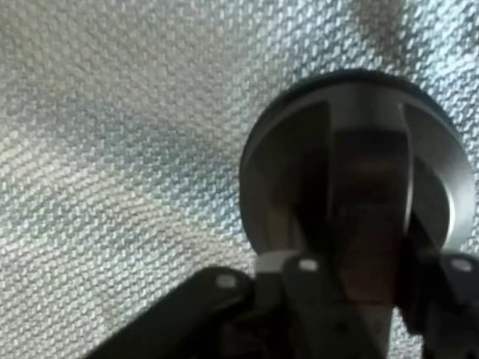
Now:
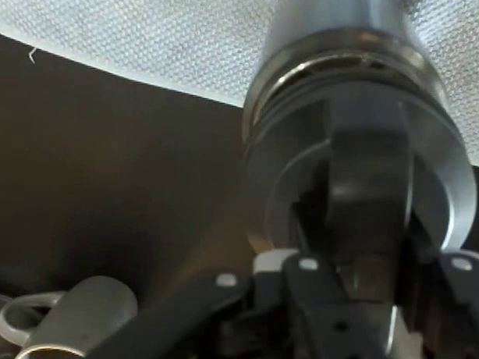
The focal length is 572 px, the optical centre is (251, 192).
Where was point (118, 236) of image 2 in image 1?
out of view
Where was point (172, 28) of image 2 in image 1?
out of view
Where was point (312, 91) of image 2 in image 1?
moved
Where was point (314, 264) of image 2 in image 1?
on the gripper
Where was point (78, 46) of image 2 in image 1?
out of view
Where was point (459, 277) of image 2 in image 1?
on the gripper
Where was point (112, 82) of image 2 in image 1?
out of view
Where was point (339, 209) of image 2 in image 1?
moved
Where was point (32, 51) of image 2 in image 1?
out of view
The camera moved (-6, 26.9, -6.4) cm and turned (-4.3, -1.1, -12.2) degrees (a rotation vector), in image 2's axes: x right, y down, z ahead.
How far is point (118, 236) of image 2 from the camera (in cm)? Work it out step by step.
In image 1: out of view, so can't triangulate
Depth ~ 52.1 cm
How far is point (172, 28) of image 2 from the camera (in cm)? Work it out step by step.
In image 1: out of view, so can't triangulate
Depth ~ 42.1 cm
